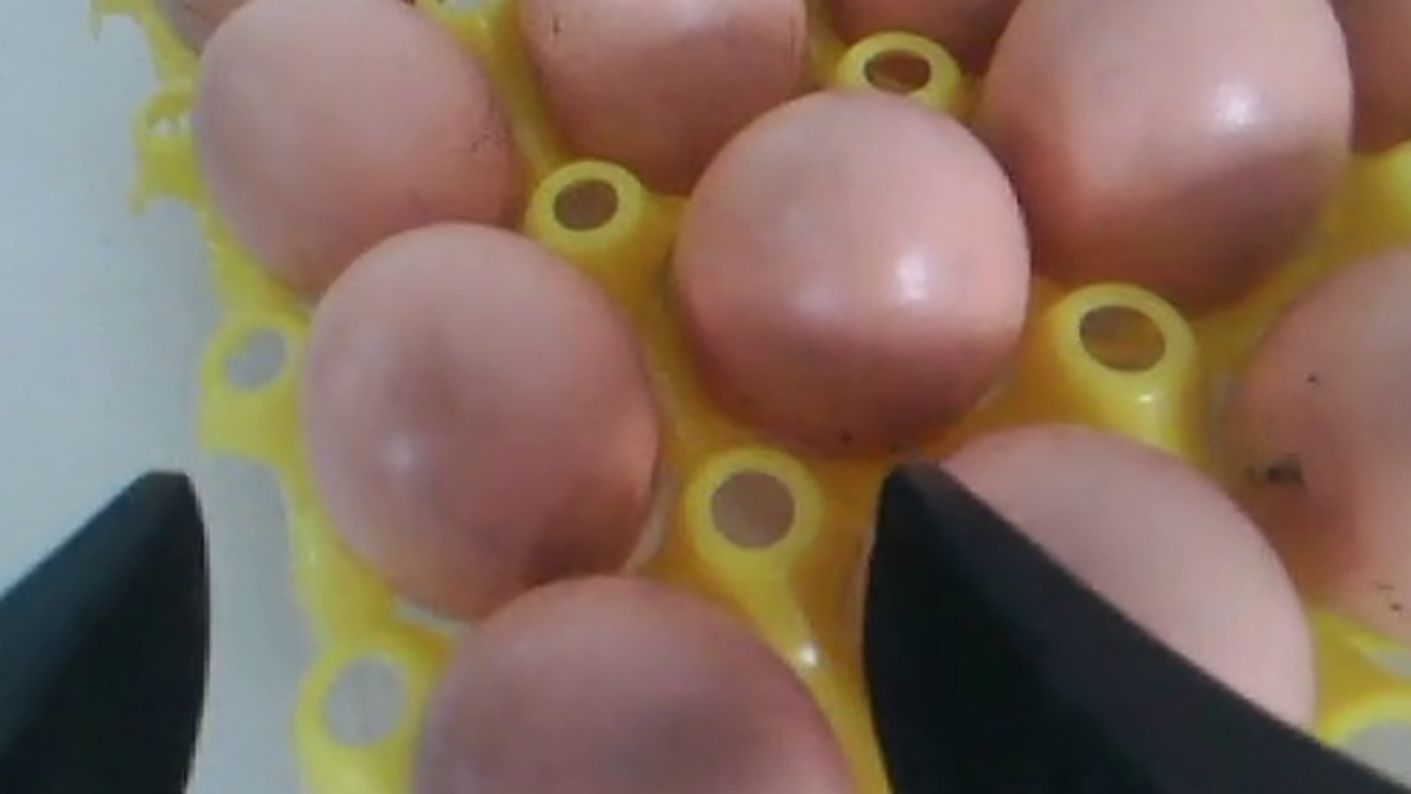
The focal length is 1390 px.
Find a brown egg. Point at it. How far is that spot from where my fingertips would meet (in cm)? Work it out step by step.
Where the fingertips would meet: pixel (539, 563), depth: about 12.0 cm
Brown egg: pixel (627, 767), depth: about 11.7 cm
Forward = object depth - fingertip depth = 11.7 - 12.0 = -0.3 cm
Right of the fingertips: about 0.7 cm
Down from the fingertips: about 1.6 cm
Straight-line distance = sqrt(forward^2 + right^2 + down^2) = sqrt((-0.3)^2 + 0.7^2 + 1.6^2) = 1.8 cm
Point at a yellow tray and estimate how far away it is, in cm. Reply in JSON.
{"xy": [766, 531], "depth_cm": 16.3}
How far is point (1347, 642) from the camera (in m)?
0.153
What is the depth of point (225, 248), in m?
0.200
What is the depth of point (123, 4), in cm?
24.0
